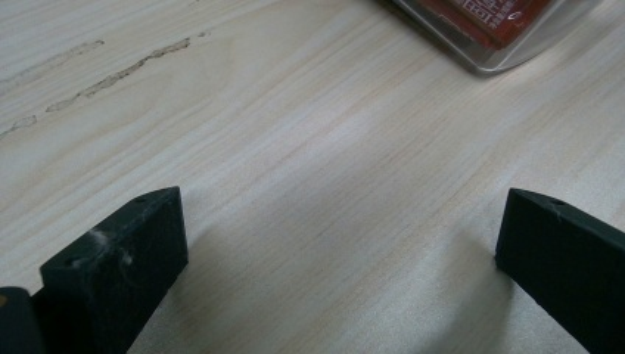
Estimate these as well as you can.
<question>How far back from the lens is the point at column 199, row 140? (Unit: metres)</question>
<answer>0.115 metres</answer>
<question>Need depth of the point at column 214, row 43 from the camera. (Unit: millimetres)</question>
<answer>137 millimetres</answer>
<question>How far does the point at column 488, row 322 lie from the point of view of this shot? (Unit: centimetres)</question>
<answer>8.8 centimetres</answer>
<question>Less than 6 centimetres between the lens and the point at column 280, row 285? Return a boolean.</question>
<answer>false</answer>
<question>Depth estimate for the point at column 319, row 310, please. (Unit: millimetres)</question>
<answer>89 millimetres</answer>
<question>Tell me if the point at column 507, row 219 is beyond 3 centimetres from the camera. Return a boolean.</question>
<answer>true</answer>
